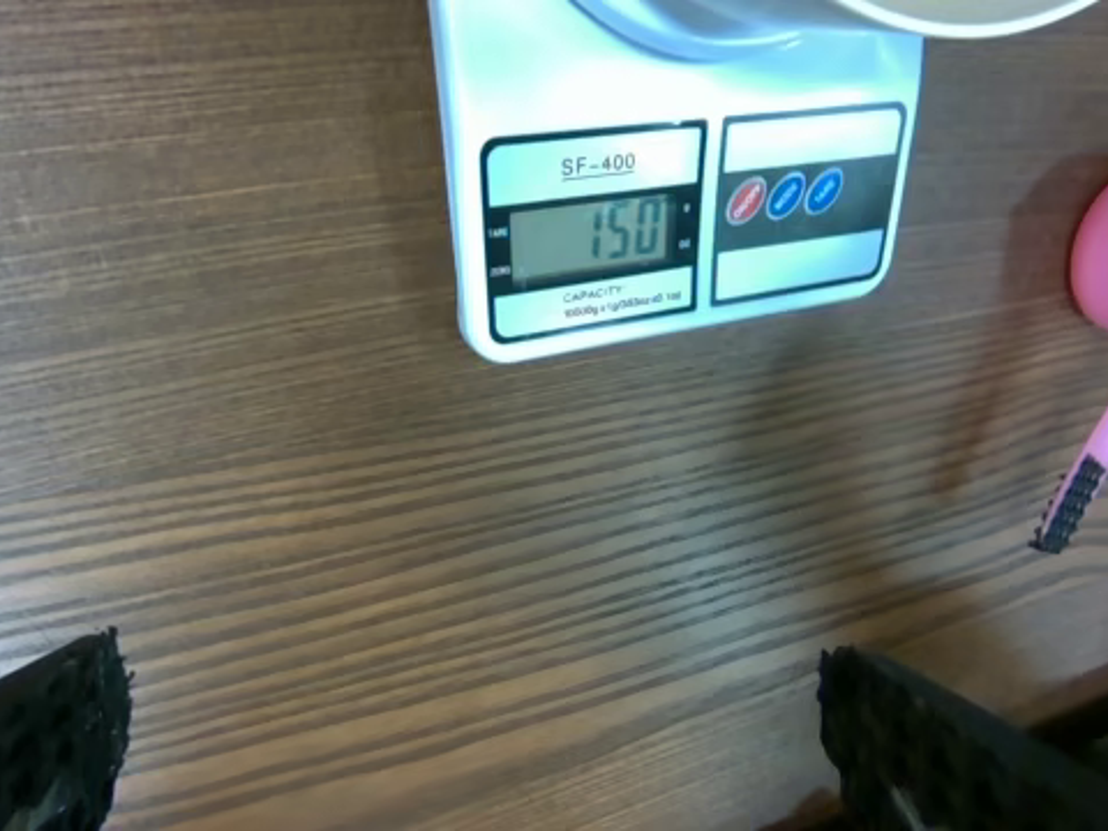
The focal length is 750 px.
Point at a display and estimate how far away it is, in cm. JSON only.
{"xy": [596, 234], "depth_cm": 21.0}
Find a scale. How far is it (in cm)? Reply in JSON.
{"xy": [679, 146], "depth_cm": 20.8}
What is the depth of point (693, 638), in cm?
28.8
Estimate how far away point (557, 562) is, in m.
0.257
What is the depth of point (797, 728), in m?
0.323
